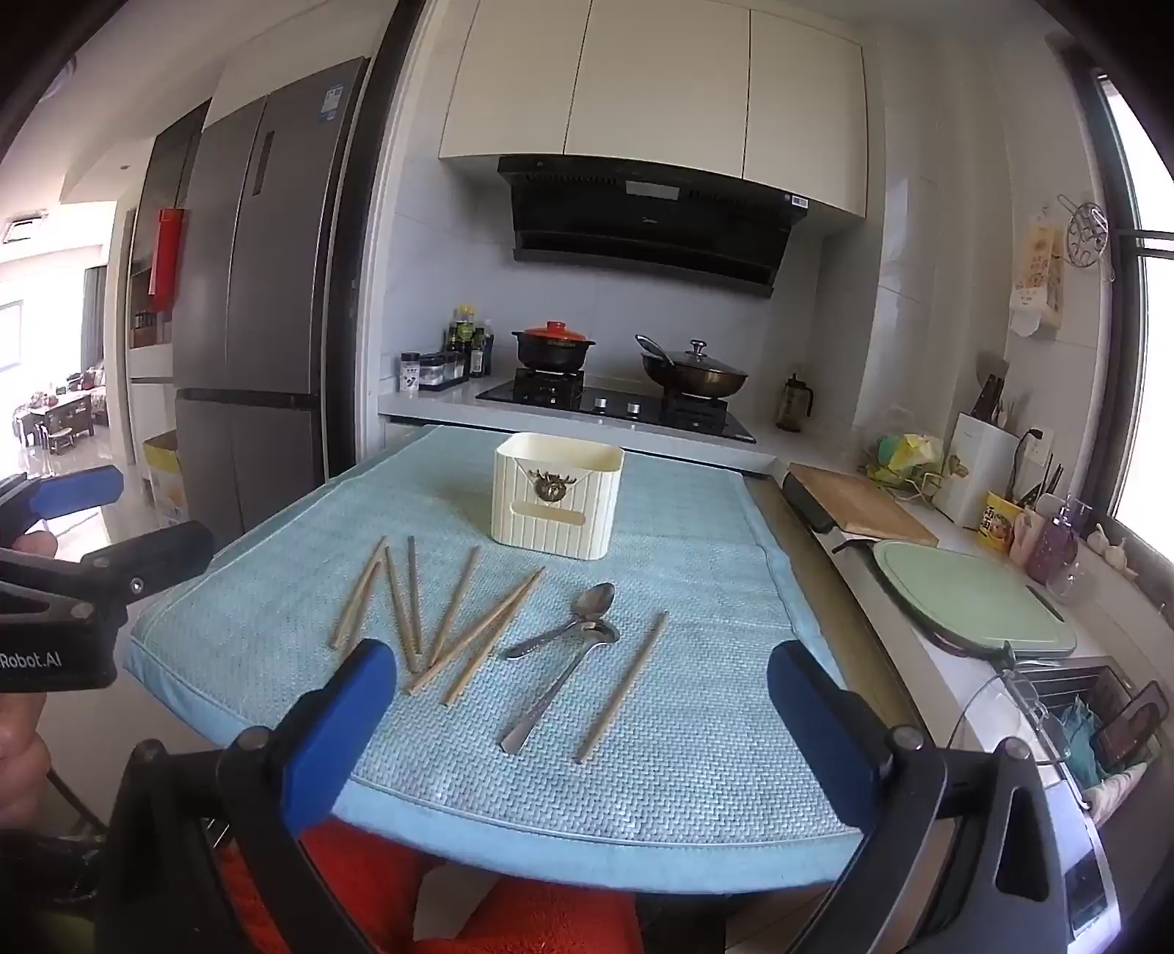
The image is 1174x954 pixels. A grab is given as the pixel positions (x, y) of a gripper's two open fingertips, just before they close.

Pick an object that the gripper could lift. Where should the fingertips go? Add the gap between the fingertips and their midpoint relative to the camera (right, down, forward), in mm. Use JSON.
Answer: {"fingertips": [[576, 591], [617, 623]], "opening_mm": 69, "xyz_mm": [18, 110, 493]}

